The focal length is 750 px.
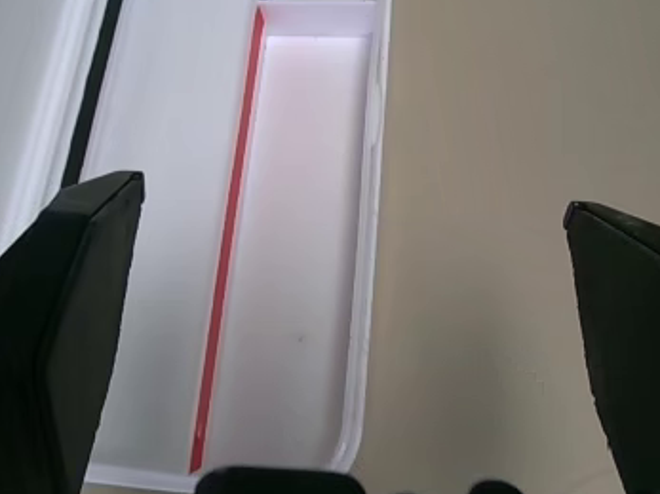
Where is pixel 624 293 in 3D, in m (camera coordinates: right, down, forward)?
(0.039, 0.006, 0.102)

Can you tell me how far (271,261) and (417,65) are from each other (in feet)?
0.248

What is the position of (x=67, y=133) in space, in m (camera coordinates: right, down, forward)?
(-0.073, -0.032, 0.204)

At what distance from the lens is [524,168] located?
0.209 metres

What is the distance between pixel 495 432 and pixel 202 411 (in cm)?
7.2

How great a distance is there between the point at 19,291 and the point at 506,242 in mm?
142

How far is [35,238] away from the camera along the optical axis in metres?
0.096

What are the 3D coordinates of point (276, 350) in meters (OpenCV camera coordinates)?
(-0.014, 0.026, 0.193)

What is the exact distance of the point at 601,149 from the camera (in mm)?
209

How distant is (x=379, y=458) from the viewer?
0.186 m

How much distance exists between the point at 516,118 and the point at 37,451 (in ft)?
0.548

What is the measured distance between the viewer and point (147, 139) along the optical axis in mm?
215

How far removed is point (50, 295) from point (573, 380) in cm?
14.0

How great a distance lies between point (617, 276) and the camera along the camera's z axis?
0.343 ft

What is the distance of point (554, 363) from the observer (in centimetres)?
19.1

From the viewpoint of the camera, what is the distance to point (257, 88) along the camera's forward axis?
21.9 centimetres

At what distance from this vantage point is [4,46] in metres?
0.190

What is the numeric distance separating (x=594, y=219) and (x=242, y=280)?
0.109 metres
